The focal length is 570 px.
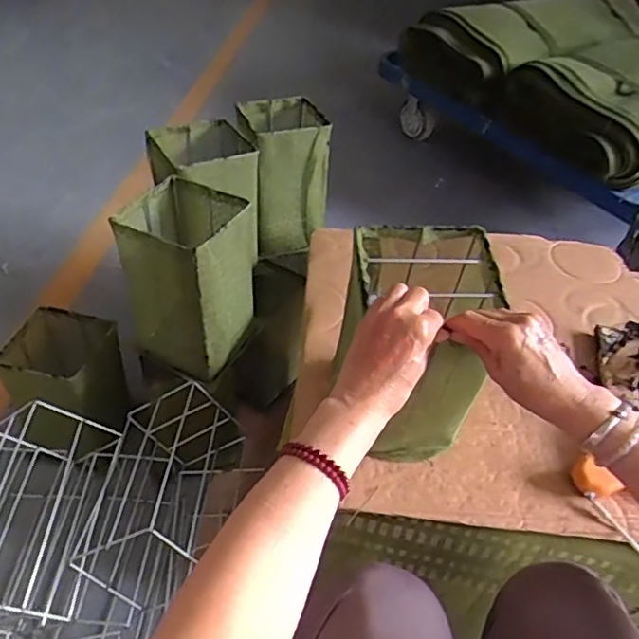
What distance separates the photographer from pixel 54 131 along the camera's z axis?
1.78 metres

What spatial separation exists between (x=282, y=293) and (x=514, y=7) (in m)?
1.28

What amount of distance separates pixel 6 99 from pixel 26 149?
269mm

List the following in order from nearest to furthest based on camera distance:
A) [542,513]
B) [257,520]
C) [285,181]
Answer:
[257,520], [542,513], [285,181]

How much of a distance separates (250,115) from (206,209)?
0.33 metres

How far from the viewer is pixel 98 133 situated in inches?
68.56

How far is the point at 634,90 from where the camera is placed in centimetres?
141.4

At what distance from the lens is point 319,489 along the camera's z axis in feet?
1.31

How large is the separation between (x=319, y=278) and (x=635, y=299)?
20.13 inches

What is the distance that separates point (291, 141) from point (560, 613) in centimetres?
78.6

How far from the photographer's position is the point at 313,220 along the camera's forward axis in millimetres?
1107

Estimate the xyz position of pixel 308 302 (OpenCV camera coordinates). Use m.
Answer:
(-0.017, -0.026, 0.894)

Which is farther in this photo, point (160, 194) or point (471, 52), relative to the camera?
point (471, 52)

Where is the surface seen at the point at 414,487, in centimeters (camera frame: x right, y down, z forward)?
(11.2, 19.8, 67.7)

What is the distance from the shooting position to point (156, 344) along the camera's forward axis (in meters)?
0.87

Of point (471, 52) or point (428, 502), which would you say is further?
point (471, 52)

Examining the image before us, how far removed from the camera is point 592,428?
0.47m

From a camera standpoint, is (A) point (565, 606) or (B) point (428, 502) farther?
(B) point (428, 502)

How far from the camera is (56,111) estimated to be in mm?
1807

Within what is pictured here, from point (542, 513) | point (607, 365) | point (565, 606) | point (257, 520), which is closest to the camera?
point (257, 520)

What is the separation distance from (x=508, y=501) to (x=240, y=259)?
0.48 m

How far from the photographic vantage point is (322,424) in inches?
17.26

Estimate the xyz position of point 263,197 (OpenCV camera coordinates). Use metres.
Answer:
(-0.103, -0.221, 1.045)
